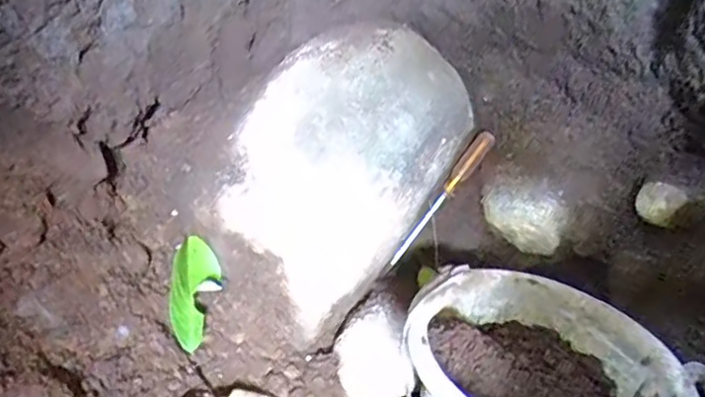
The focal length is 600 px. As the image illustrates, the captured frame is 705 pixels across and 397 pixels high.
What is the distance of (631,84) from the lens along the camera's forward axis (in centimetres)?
67.9

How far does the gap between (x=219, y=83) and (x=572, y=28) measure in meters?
0.424

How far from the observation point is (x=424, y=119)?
60.6 centimetres

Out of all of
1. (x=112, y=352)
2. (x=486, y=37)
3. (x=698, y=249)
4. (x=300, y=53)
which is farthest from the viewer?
(x=486, y=37)

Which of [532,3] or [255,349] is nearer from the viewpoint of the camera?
[255,349]

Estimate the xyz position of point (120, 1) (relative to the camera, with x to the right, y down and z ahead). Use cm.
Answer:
(-22.2, -18.9, 57.1)

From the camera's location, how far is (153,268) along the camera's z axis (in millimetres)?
627

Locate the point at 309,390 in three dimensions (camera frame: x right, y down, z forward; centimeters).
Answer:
(-4.3, 19.1, 59.1)

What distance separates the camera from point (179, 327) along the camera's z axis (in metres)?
0.583

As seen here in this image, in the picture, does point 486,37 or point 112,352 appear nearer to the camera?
point 112,352

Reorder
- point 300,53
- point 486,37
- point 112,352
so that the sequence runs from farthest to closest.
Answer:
point 486,37 > point 300,53 > point 112,352

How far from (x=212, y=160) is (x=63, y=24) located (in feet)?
0.685

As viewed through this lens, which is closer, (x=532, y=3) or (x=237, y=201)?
(x=237, y=201)

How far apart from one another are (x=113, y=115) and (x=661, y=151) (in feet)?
1.905

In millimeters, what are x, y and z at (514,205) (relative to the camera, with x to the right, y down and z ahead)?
(173, 8, 634)

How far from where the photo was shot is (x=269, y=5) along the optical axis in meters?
0.712

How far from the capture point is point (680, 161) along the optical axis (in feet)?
2.095

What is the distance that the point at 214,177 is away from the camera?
0.668 metres

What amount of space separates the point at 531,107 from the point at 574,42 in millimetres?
89

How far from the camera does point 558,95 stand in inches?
29.23

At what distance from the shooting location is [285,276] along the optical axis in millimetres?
615

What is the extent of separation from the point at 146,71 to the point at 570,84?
0.496m

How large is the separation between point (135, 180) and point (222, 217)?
110 mm
